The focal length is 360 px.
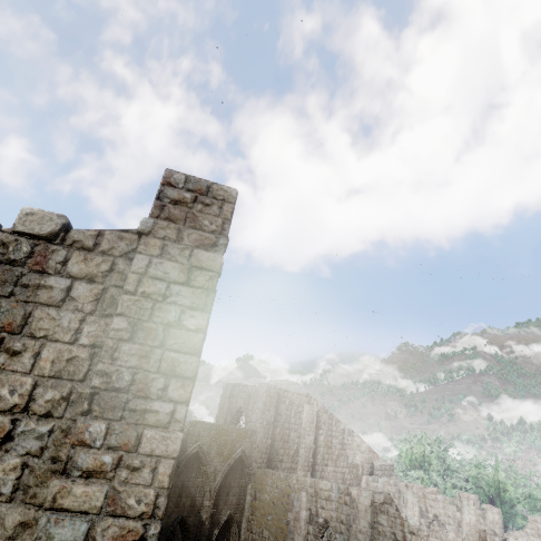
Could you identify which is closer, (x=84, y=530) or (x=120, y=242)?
(x=84, y=530)

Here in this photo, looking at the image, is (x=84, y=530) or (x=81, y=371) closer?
(x=84, y=530)

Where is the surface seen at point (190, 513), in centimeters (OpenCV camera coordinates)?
(-478, 1487, 2250)

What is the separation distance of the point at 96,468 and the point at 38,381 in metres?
1.42

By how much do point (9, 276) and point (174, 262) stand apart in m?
2.29

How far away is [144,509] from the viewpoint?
4506 mm

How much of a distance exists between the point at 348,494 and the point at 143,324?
67.9 feet

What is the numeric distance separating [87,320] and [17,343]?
0.88 m

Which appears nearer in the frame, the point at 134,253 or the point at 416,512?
the point at 134,253

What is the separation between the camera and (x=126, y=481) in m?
4.57

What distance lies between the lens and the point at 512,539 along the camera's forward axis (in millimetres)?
24824

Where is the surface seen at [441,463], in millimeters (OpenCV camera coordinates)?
(22749, 25544, 46412)

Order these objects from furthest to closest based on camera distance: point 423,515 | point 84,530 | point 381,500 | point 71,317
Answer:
point 423,515 > point 381,500 > point 71,317 > point 84,530

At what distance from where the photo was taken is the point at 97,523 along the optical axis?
172 inches

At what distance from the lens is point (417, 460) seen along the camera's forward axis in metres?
44.7

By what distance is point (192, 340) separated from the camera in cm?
534

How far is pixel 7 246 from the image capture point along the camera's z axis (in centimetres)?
555

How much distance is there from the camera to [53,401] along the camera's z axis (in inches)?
195

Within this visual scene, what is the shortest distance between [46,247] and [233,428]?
914 inches

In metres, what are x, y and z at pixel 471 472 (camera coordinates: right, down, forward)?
(21.02, 21.02, 36.33)

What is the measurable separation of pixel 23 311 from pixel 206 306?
2.52 m

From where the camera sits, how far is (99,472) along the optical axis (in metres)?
4.55

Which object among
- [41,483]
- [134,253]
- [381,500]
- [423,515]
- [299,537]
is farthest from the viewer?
[423,515]
